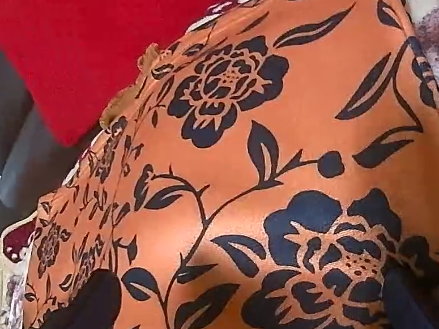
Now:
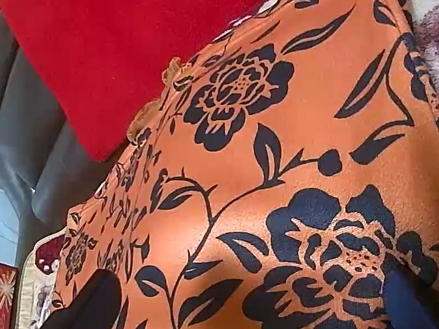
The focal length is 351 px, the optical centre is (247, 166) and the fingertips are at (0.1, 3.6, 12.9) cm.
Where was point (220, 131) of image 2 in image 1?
[209, 127]
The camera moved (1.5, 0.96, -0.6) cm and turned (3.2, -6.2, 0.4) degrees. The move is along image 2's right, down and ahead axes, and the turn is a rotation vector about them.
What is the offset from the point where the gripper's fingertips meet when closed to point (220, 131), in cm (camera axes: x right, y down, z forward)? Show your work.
In image 1: (209, 127)
Lens distortion: small
Without the rotation = (209, 127) rotated by (-3.2, 6.2, -0.4) degrees = (247, 147)
Parallax in x = 247 - 220 = 27 px
Pixels from centre = 247 - 247 = 0 px
Depth = (focal length * move right - pixels from centre * move ahead) / parallax = (351 * 1.5 - 0 * (-0.6)) / 27 = (526.5 - 0) / 27 = 526.5 / 27 = 19.5 cm
Right of the camera = (x - centre x) * depth / focal length = (220 - 247) * 19.5 / 351 = -1.5 cm
Down from the camera = (y - centre y) * depth / focal length = (131 - 166) * 19.5 / 351 = -1.9 cm
Offset = (right, down, depth) - fingertips = (-1.5, -1.9, 19.5) - (0.1, 3.6, 12.9) = (-1.6, -5.5, 6.6) cm
Would closing now pinch that exact spot? no
